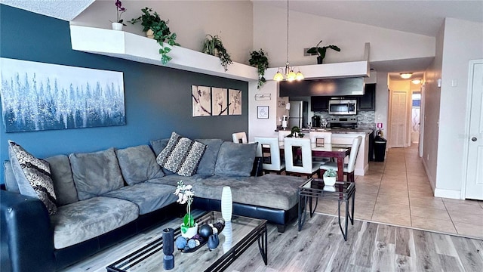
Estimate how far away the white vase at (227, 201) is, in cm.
240.4
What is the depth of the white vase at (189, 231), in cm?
212.1
